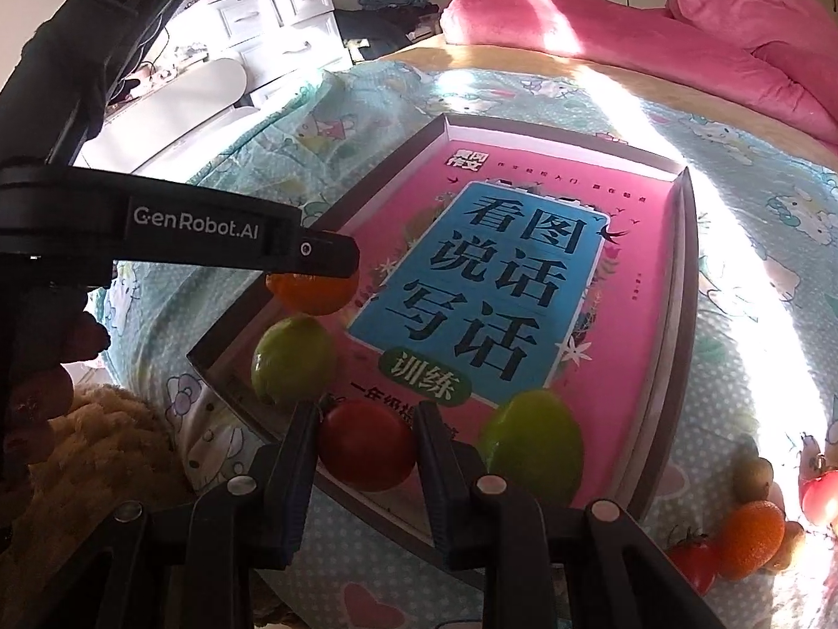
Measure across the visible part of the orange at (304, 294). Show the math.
Actual span ≈ 4.0 cm
Endpoints: (273, 296), (356, 292)
Apparent span = √((356 − 273)² + (296 − 292)²) = 83 px
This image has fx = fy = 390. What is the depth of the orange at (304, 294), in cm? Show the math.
Distance = focal length × actual span / apparent span = 390 × 4.0 / 83 = 18.8 cm
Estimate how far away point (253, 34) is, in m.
1.065
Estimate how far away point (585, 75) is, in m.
0.429
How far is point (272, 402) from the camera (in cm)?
17.5
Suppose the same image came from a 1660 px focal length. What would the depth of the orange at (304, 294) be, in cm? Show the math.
Distance = focal length × actual span / apparent span = 1660 × 4.0 / 83 = 80.0 cm
